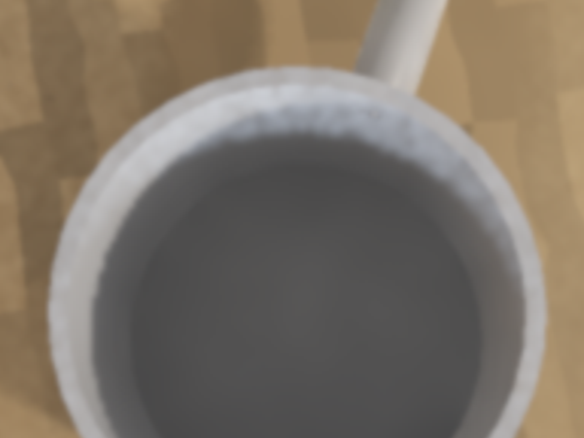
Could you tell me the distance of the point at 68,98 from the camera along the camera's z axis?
0.34m

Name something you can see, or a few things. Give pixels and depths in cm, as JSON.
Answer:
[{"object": "mug", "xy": [302, 299], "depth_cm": 32.8}]

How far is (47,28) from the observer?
342 millimetres

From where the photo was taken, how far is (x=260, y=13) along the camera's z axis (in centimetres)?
34.1

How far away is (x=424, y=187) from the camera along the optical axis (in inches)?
11.99
